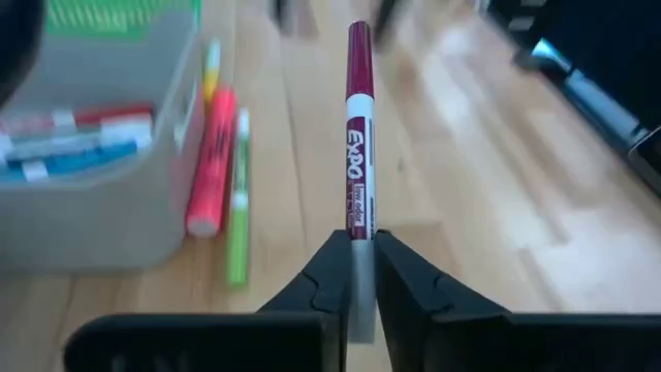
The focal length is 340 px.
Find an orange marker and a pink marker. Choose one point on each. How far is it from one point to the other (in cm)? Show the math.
Orange marker: pixel (205, 207), depth ≈ 18.9 cm
Pink marker: pixel (362, 194), depth ≈ 10.2 cm
Offset in the image plane ≈ 8.1 cm
Depth offset = 18.9 - 10.2 = 8.7 cm
Straight-line distance = √(offset in the image plane² + depth offset²) = √(8.1² + 8.7²) = 11.9 cm
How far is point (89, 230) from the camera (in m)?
0.149
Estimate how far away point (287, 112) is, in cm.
27.6
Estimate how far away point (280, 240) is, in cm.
20.2
